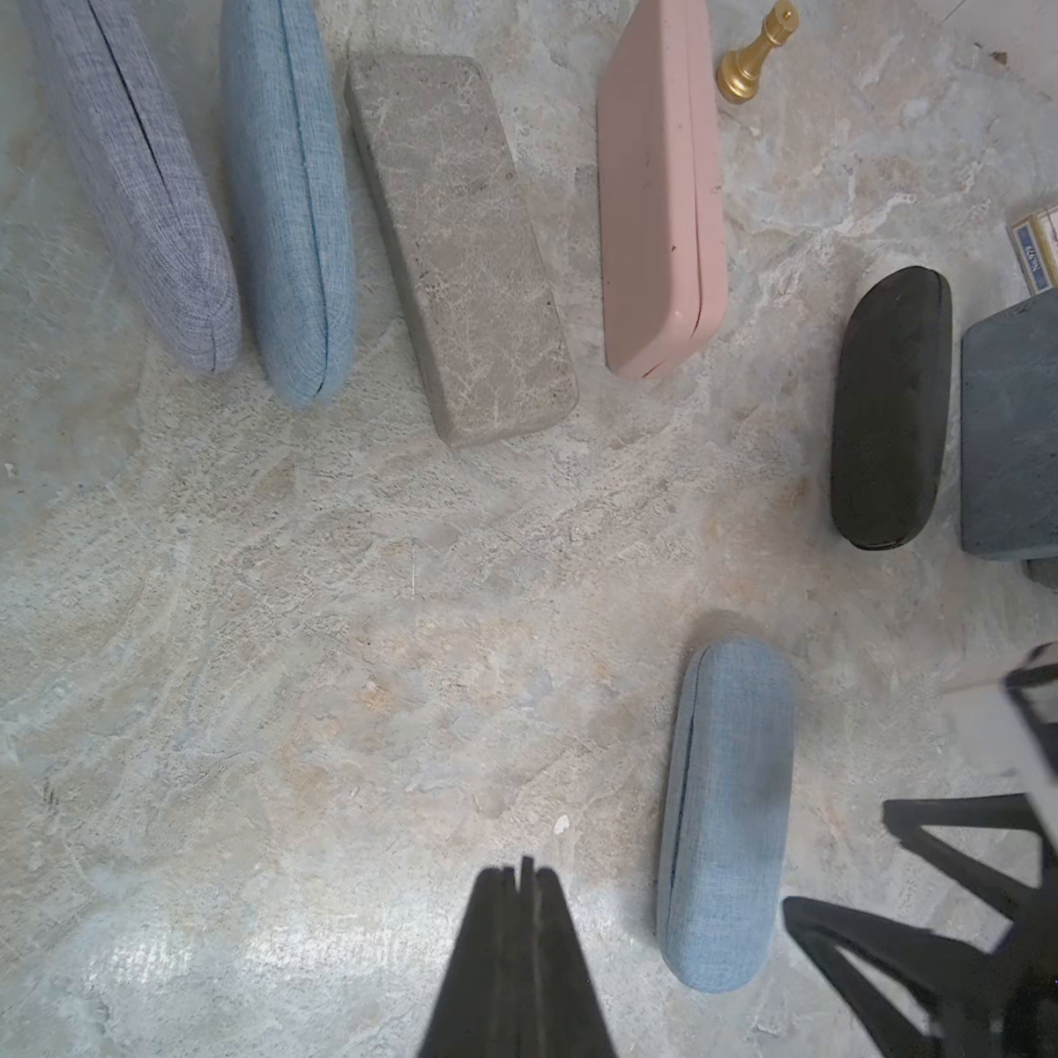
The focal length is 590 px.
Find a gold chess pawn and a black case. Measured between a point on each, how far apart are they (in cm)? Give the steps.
Gold chess pawn: pixel (756, 54), depth: about 35.5 cm
Black case: pixel (890, 413), depth: about 33.9 cm
Difference in the image plane: about 21.7 cm
Depth difference = 35.5 - 33.9 = 1.6 cm
Distance = sqrt(difference in the image plane^2 + depth difference^2) = sqrt(21.7^2 + 1.6^2) = 21.8 cm
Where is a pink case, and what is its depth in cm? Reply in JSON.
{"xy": [664, 184], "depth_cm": 26.4}
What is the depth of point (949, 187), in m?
0.45
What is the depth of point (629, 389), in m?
0.33
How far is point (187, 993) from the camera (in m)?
0.22
